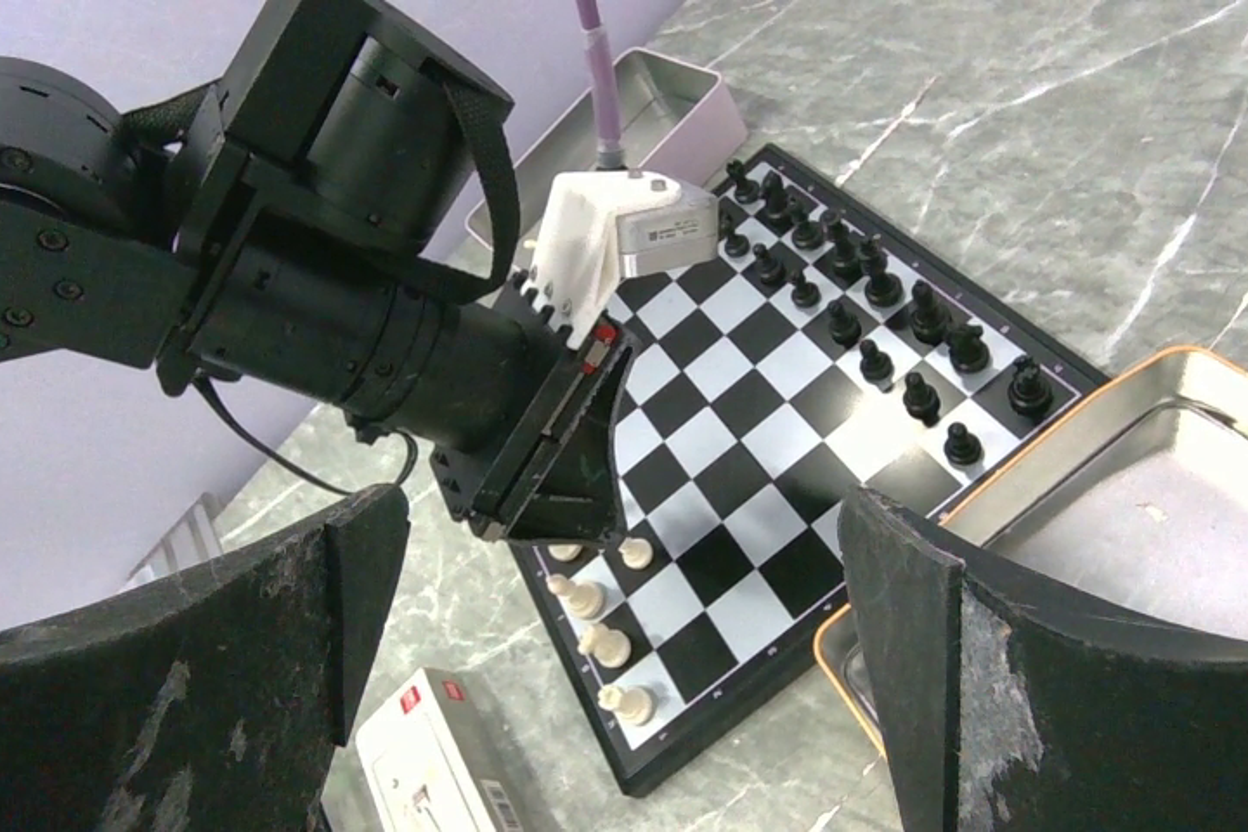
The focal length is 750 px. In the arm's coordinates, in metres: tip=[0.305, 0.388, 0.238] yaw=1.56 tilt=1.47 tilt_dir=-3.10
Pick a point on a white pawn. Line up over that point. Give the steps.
White pawn: at (628, 702)
Where the gripper would land: (878, 723)
Error right in the picture ~ -0.105 m
Error up in the picture ~ 0.013 m
Picture right, in the arm's axes = (cos(yaw), sin(yaw)) = (cos(1.56), sin(1.56)) = (0.011, 1.000)
Picture up, in the arm's axes = (-sin(yaw), cos(yaw)) = (-1.000, 0.011)
Move = error right * picture right + error up * picture up = -0.105 * (0.011, 1.000) + 0.013 * (-1.000, 0.011) = (-0.014, -0.105) m
Target = tip + move = (0.305, 0.388) + (-0.014, -0.105) = (0.291, 0.283) m
Length of the move = sqrt((-0.014)**2 + (-0.105)**2) = 0.106 m
Lined up already (within 0.02 m)? 0.106 >= 0.02, so no
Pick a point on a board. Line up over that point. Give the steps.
Board: at (756, 425)
Where the gripper would land: (878, 723)
Error right in the picture ~ -0.036 m
Error up in the picture ~ 0.148 m
Picture right, in the arm's axes = (cos(yaw), sin(yaw)) = (cos(1.56), sin(1.56)) = (0.011, 1.000)
Picture up, in the arm's axes = (-sin(yaw), cos(yaw)) = (-1.000, 0.011)
Move = error right * picture right + error up * picture up = -0.036 * (0.011, 1.000) + 0.148 * (-1.000, 0.011) = (-0.148, -0.034) m
Target = tip + move = (0.305, 0.388) + (-0.148, -0.034) = (0.157, 0.354) m
Length of the move = sqrt((-0.148)**2 + (-0.034)**2) = 0.152 m
Lined up already (within 0.02 m)? 0.152 >= 0.02, so no
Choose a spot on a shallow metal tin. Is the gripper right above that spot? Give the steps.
Shallow metal tin: at (683, 134)
Where the gripper would land: (878, 723)
Error right in the picture ~ -0.056 m
Error up in the picture ~ 0.360 m
Picture right, in the arm's axes = (cos(yaw), sin(yaw)) = (cos(1.56), sin(1.56)) = (0.011, 1.000)
Picture up, in the arm's axes = (-sin(yaw), cos(yaw)) = (-1.000, 0.011)
Move = error right * picture right + error up * picture up = -0.056 * (0.011, 1.000) + 0.360 * (-1.000, 0.011) = (-0.361, -0.052) m
Target = tip + move = (0.305, 0.388) + (-0.361, -0.052) = (-0.056, 0.336) m
Length of the move = sqrt((-0.361)**2 + (-0.052)**2) = 0.365 m
Lined up (within 0.02 m)? 0.365 >= 0.02, so no
